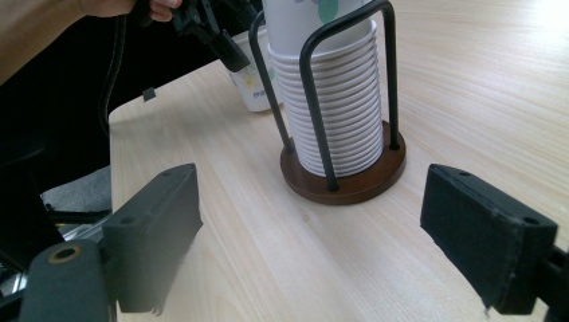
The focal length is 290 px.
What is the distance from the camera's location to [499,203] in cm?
7.0

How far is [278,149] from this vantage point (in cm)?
29.3

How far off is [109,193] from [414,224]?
1.46 m

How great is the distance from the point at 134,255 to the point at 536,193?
23.4 cm

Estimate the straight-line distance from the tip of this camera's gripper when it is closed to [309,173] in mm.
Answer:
128

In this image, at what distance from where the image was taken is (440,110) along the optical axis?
0.27m

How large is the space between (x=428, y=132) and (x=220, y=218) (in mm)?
195

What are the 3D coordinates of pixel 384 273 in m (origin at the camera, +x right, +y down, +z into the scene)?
(0.061, 0.069, 0.177)

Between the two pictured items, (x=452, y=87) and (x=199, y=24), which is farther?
(x=452, y=87)

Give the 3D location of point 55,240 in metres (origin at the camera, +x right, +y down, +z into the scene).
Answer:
(-0.356, 0.126, 0.452)

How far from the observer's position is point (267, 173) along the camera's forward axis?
27.1 cm

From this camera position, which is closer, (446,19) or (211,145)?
(211,145)

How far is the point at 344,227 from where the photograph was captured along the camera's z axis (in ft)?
0.68

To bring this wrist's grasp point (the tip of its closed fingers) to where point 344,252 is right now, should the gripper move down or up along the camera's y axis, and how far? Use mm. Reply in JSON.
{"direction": "down", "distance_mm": 55}

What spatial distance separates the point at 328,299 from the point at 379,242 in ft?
0.17

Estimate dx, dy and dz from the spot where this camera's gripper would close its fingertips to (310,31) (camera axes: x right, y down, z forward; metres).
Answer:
(0.006, -0.078, 0.049)

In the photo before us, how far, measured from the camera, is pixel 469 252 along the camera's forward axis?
0.08m

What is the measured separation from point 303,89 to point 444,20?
34.7 cm

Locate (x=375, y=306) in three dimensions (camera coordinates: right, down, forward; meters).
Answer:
(0.052, 0.083, 0.165)

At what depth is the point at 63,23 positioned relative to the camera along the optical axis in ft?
0.95

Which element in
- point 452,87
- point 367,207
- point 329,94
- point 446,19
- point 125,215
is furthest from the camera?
point 446,19

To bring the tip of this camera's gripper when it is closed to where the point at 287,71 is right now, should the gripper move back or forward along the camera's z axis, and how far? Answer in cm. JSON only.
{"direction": "forward", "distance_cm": 7.0}

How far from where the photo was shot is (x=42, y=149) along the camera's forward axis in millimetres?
369

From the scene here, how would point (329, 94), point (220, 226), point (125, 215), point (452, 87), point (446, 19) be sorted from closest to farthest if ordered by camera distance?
point (125, 215)
point (329, 94)
point (220, 226)
point (452, 87)
point (446, 19)

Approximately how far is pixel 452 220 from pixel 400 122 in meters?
0.21

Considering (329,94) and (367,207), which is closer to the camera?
(329,94)

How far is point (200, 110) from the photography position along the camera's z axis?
401 mm
